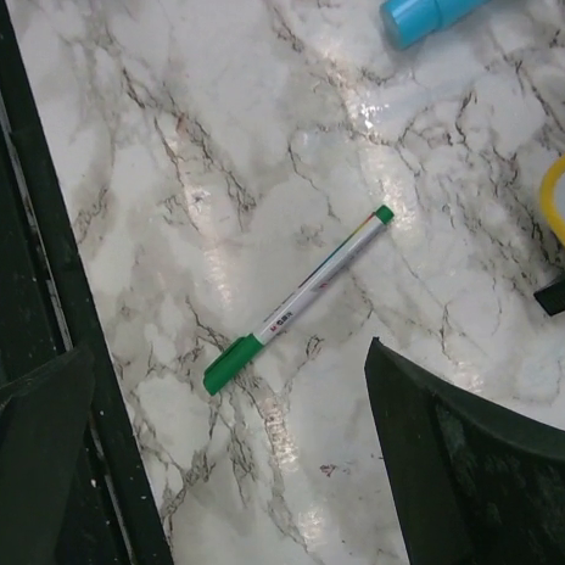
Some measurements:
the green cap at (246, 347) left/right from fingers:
6 mm right
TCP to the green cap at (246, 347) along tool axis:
69 mm
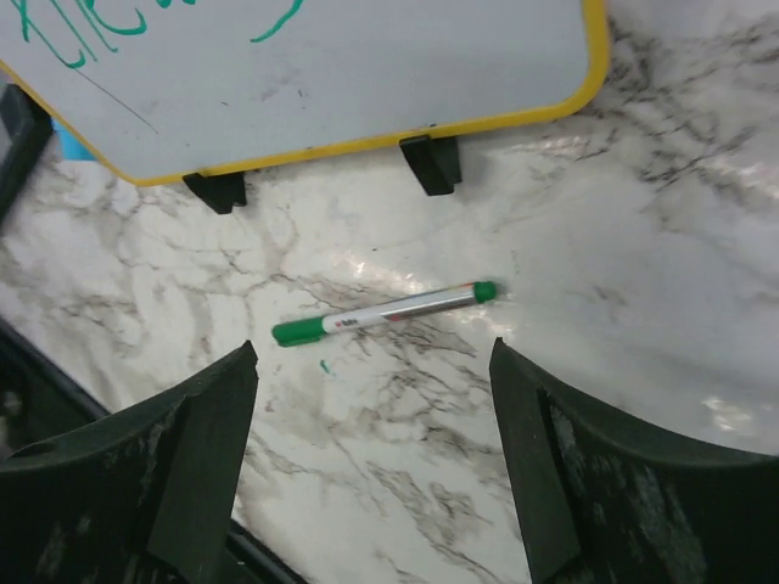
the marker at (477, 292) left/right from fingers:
45 mm right
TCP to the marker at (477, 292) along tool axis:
58 mm
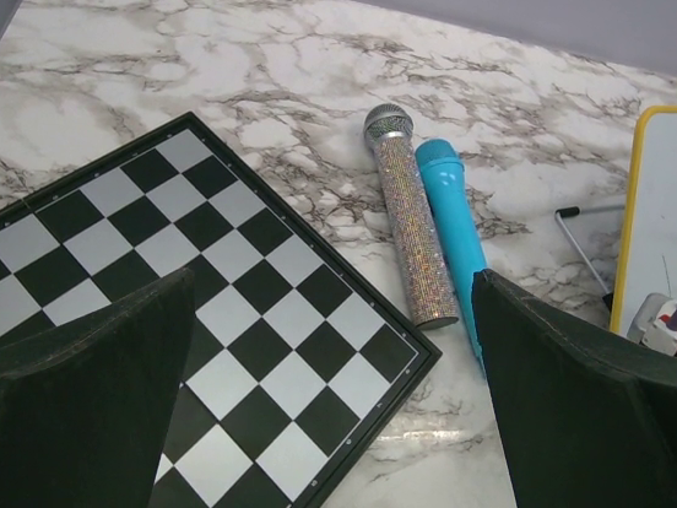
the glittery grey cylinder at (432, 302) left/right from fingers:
70 mm right
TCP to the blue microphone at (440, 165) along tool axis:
260 mm
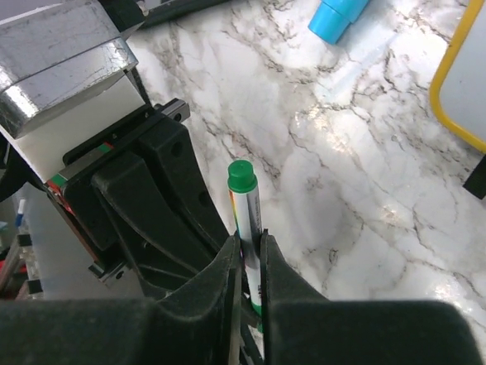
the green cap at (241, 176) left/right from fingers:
3 mm left
